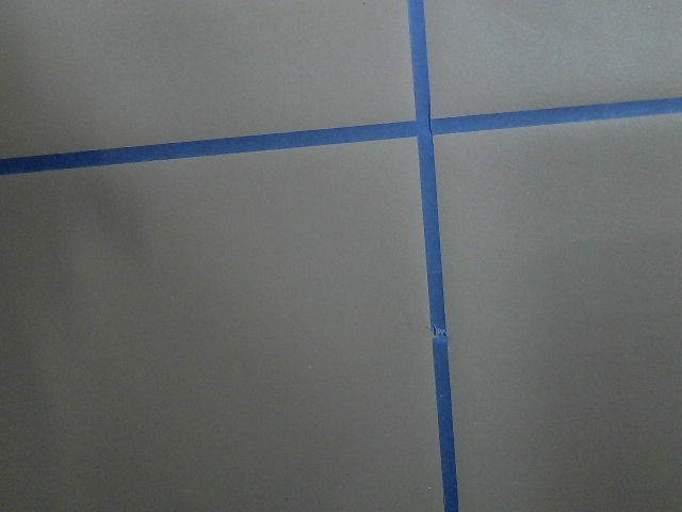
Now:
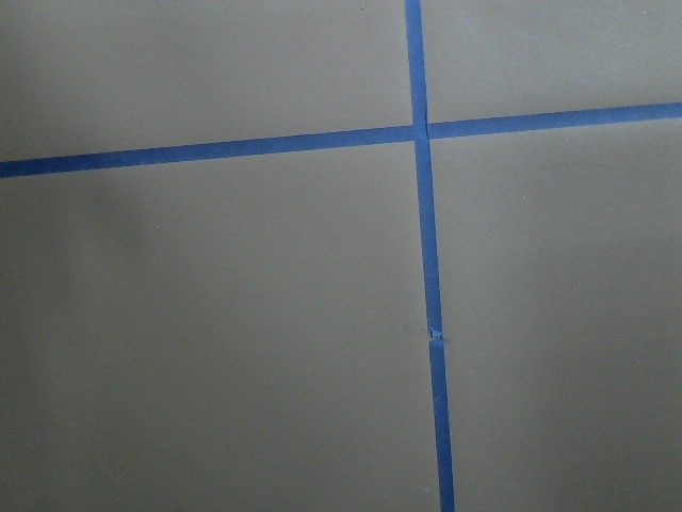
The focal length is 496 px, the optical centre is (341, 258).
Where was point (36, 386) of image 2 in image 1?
[36, 385]
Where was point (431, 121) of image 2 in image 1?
[434, 116]
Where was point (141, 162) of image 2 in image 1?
[141, 159]
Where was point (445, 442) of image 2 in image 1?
[449, 440]
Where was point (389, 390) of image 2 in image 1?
[392, 388]
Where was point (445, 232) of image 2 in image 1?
[449, 228]
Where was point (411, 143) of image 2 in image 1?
[414, 139]
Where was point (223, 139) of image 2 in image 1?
[224, 135]
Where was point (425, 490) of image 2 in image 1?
[429, 488]
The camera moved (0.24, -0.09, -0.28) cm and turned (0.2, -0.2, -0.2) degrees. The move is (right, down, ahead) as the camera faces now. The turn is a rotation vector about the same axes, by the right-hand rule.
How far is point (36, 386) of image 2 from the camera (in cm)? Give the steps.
In image 1: (36, 385)
Lens distortion: small
Corrected for the turn = (36, 385) rotated by (-0.2, 0.2, 0.2) degrees = (38, 386)
Parallax in x = 38 - 36 = 2 px, too small to triangulate
Depth: about 33.2 cm
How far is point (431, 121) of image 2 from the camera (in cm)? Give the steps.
In image 1: (434, 116)
Lens distortion: small
Corrected for the turn = (434, 116) rotated by (-0.2, 0.2, 0.2) degrees = (436, 118)
Parallax in x = 436 - 431 = 5 px, too small to triangulate
Depth: about 31.7 cm
